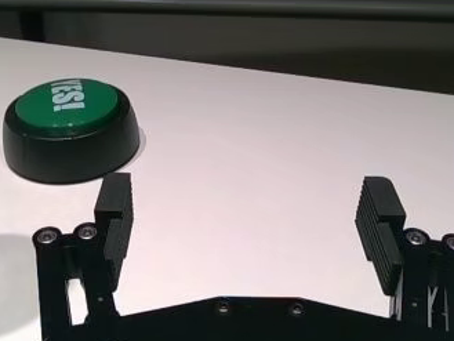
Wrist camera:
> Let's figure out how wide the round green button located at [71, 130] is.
about 0.083 m
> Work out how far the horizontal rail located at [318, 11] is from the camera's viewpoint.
about 0.739 m
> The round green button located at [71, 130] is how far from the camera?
about 0.317 m
